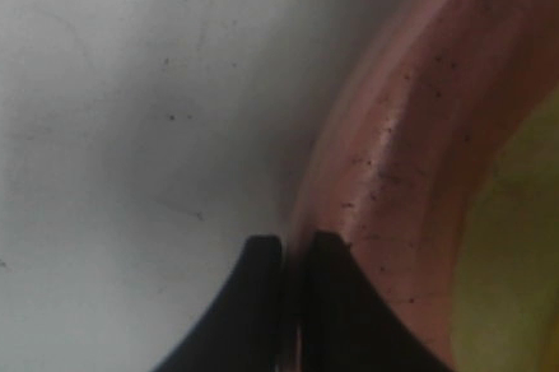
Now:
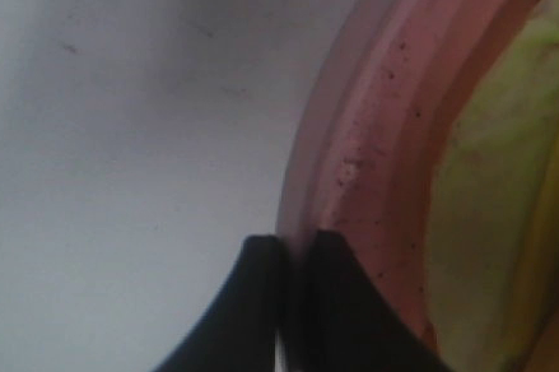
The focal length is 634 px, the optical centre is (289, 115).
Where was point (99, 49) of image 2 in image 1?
[31, 265]
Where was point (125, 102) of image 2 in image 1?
[81, 328]
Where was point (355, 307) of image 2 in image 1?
on the gripper
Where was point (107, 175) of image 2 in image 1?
out of view
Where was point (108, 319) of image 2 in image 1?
out of view
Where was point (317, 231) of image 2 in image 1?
on the gripper
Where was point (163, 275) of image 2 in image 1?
out of view
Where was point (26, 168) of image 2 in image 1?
out of view
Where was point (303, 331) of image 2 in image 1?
on the gripper
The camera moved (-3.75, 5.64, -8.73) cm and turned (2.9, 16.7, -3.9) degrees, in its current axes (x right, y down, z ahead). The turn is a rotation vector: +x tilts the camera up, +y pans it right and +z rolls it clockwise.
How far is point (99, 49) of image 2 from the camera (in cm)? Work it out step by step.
In image 1: (31, 265)
Lens distortion: small
With the camera's turn undone = (31, 265) rotated by (-2.9, -16.7, 3.9) degrees = (-242, 303)
Shift in x = -242 - 99 = -341 px
Pixels from centre = -242 - 289 = -531 px
Depth = (focal length · move right - pixels from centre · move ahead) / shift = (634 · (-3.75) - (-531) · (-8.73)) / (-341) = (-2377.5 - 4635.63) / (-341) = -7013.13 / (-341) = 20.6 cm
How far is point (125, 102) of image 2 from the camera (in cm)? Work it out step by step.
In image 1: (81, 328)
Lens distortion: small
With the camera's turn undone = (81, 328) rotated by (-2.9, -16.7, 3.9) degrees = (-179, 379)
Shift in x = -179 - 125 = -304 px
Pixels from centre = -179 - 289 = -468 px
Depth = (focal length · move right - pixels from centre · move ahead) / shift = (634 · (-3.75) - (-468) · (-8.73)) / (-304) = (-2377.5 - 4085.64) / (-304) = -6463.14 / (-304) = 21.3 cm
